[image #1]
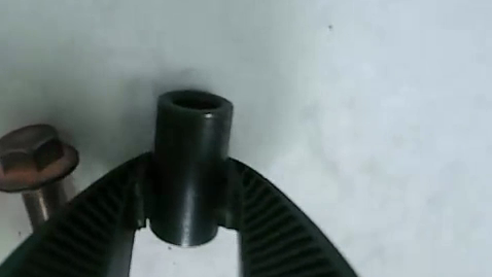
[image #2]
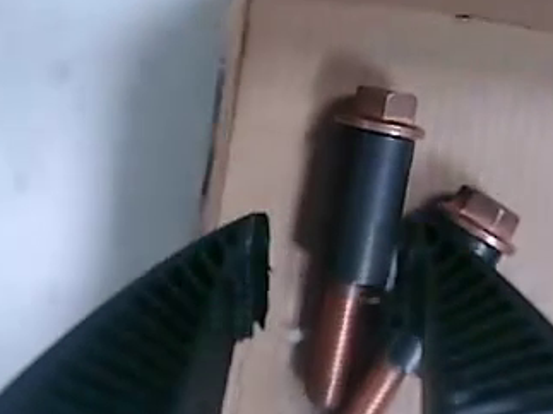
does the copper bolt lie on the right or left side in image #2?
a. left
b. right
b

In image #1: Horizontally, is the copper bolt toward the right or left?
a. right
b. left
b

